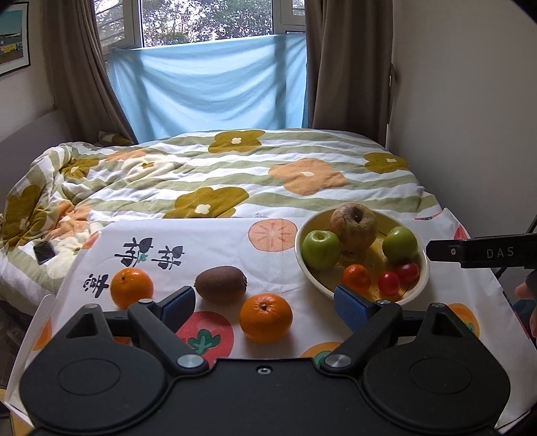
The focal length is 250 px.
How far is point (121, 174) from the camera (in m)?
1.00
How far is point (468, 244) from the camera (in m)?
0.14
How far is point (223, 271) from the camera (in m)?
0.31
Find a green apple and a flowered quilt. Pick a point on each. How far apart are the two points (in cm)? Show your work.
Green apple: pixel (321, 250), depth ≈ 31.5 cm
Flowered quilt: pixel (79, 188), depth ≈ 89.5 cm
Gap across the image ≈ 94.0 cm
Depth gap = 89.5 - 31.5 = 58.0 cm
Total distance = √(gap across the image² + depth gap²) = √(94.0² + 58.0²) = 110.5 cm
